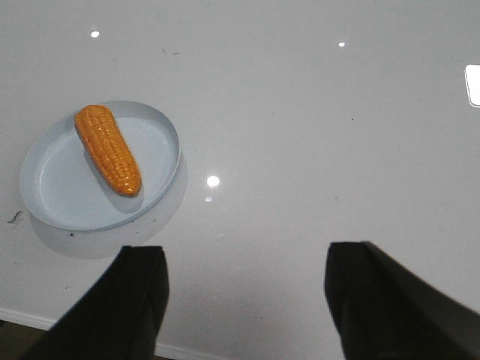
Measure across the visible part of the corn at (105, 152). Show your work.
Actual span ≈ 3.9 cm
Edge pixels: (92, 159), (125, 143)
Span in the image = √((125 − 92)² + (159 − 143)²) = 37 px
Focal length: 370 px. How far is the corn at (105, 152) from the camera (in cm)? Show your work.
Depth = focal length × actual span ÷ span in the image = 370 × 3.9 ÷ 37 = 39.0 cm
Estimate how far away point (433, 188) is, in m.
0.399
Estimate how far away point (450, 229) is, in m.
0.373
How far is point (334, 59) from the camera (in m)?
0.522
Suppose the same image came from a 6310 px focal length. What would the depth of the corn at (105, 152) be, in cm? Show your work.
Depth = focal length × actual span ÷ span in the image = 6310 × 3.9 ÷ 37 = 665.1 cm
